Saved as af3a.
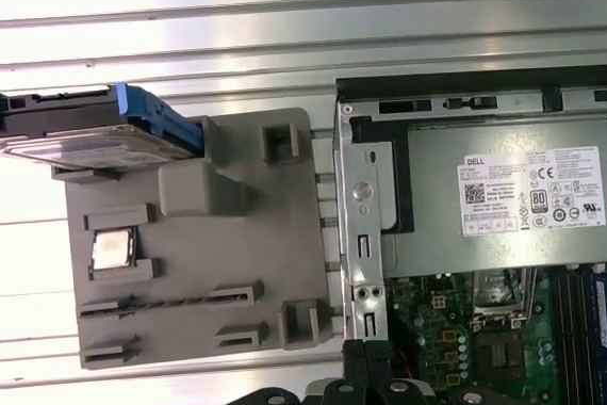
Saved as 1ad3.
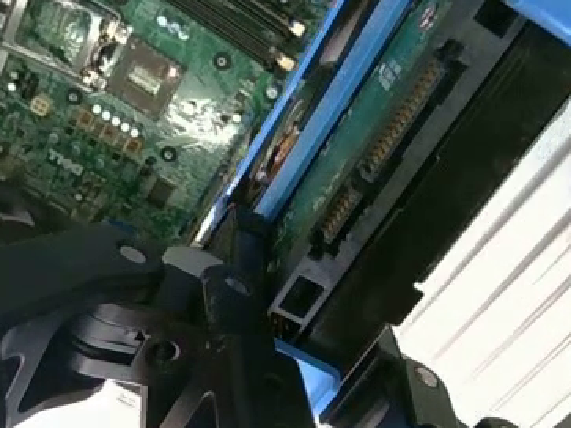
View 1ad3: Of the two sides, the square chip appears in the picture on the left.
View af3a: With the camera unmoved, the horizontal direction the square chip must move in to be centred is left.
